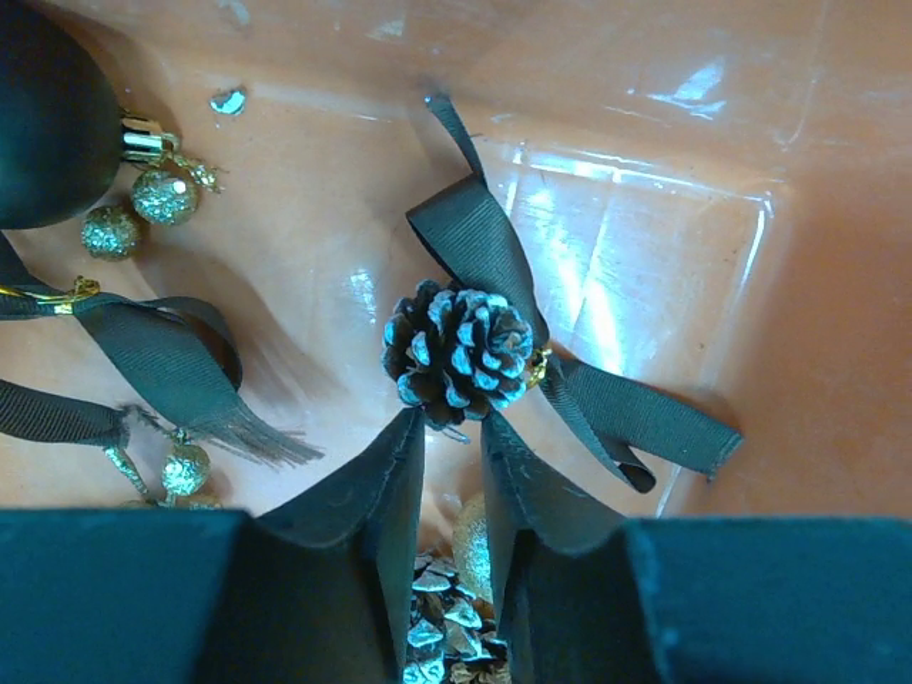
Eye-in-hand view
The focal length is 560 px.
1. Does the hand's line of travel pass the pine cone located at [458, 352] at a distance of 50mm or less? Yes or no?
yes
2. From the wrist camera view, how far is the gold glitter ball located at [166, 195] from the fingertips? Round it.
0.09m
